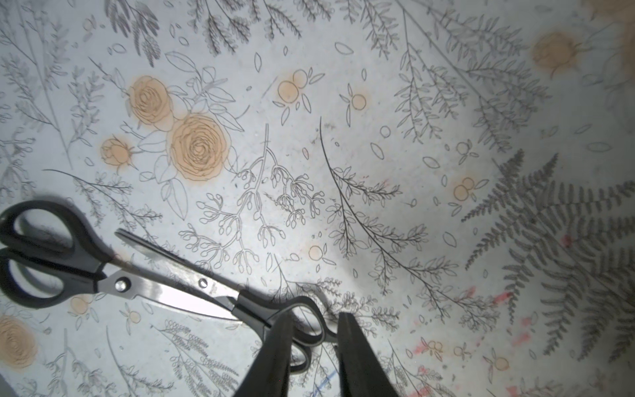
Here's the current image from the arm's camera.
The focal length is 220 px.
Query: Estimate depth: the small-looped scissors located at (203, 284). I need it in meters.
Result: 0.148 meters
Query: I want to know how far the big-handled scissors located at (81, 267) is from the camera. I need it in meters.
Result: 0.146 meters
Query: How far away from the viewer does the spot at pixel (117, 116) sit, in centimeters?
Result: 14.2 centimeters
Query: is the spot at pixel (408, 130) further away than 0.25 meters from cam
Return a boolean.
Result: False
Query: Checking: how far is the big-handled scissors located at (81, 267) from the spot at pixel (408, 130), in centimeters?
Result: 22.3 centimeters
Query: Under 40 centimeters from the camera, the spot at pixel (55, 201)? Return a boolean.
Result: True
